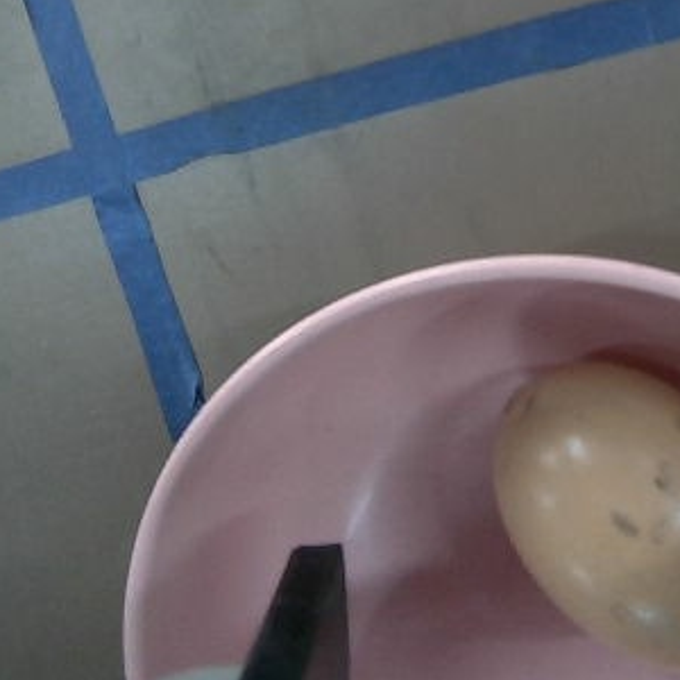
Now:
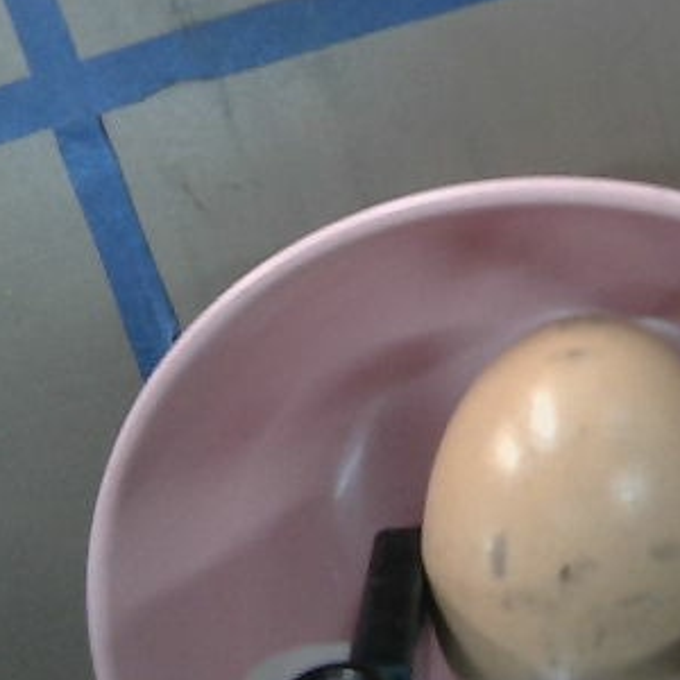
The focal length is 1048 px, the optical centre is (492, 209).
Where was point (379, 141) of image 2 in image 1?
[389, 210]
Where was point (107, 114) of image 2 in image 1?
[141, 183]
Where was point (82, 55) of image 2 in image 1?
[120, 130]
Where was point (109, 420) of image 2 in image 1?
[135, 463]
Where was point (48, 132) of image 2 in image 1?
[87, 199]
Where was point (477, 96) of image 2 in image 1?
[477, 171]
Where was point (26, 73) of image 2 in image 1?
[68, 145]
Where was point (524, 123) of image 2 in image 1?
[519, 195]
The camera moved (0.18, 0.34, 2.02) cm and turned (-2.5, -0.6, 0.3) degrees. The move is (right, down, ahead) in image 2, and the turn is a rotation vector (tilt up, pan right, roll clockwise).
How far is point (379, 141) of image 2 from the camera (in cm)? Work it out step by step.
Match in image 1: (389, 210)
Lens distortion: small
With the camera's turn undone = (389, 210) rotated by (2.5, 0.6, -0.3) degrees = (400, 165)
Shift in y = 165 − 141 = 24 px
Pixels from centre = 165 − 209 = -44 px
Depth = (focal length × move down − pixels from centre × move ahead) / shift = (1048 × 0.34 − (-44) × 2.02) / 24 = (356.32 − (-88.88)) / 24 = 445.2 / 24 = 18.6 cm
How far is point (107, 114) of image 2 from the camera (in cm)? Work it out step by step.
Match in image 1: (141, 183)
Lens distortion: small
With the camera's turn undone = (141, 183) rotated by (2.5, 0.6, -0.3) degrees = (152, 139)
Shift in x = 152 − 107 = 45 px
Pixels from centre = 152 − 492 = -340 px
Depth = (focal length × move right − pixels from centre × move ahead) / shift = (1048 × 0.18 − (-340) × 2.02) / 45 = (188.64 − (-686.8)) / 45 = 875.44 / 45 = 19.5 cm
